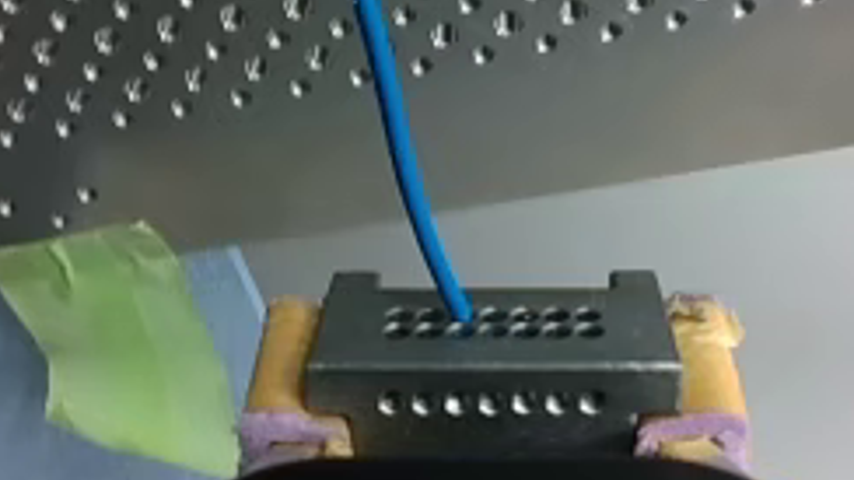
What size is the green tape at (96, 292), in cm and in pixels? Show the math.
True span ≈ 9.3 cm
Edges: (68, 239), (166, 460)
Span in the image = sqrt((166 - 68)^2 + (460 - 239)^2) = 242 px
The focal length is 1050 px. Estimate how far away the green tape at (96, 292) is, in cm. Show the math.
Distance = focal length * true span / span in the image = 1050 * 9.3 / 242 = 40.4 cm
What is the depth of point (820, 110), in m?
0.348
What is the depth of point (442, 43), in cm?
32.5
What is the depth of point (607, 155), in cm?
36.1
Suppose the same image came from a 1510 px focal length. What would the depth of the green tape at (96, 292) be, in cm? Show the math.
Distance = focal length * true span / span in the image = 1510 * 9.3 / 242 = 58.0 cm
